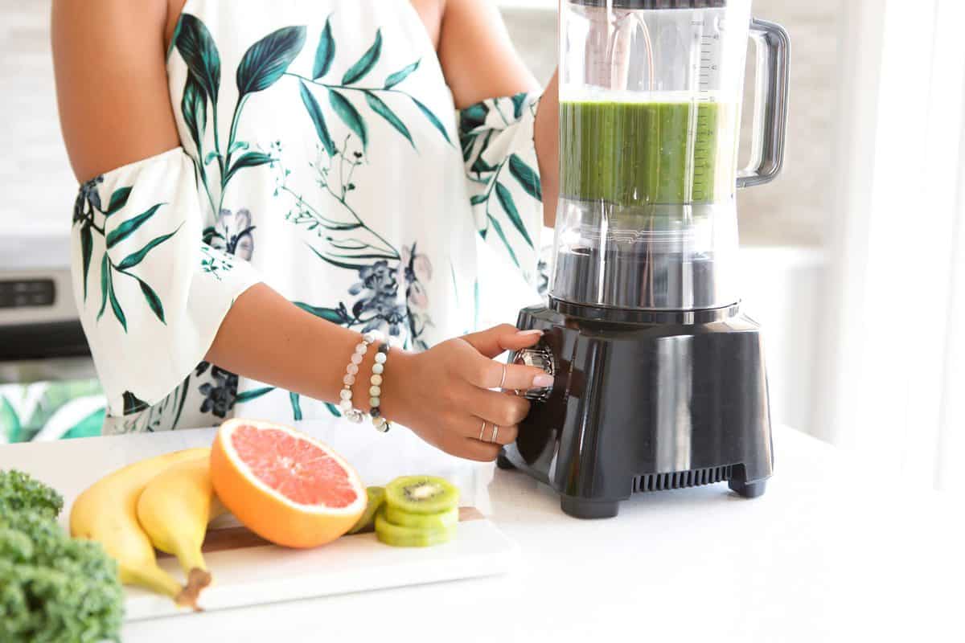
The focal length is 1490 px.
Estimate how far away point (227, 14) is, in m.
1.334
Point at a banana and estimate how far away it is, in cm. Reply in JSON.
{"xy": [125, 527], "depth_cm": 92.8}
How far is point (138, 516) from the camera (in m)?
0.948
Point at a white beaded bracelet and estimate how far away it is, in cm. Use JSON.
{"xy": [351, 378], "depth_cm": 115.8}
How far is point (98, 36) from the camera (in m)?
1.224
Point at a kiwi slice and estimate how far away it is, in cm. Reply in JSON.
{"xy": [409, 533], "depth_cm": 97.9}
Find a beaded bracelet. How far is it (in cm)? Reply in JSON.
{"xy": [378, 390], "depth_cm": 114.8}
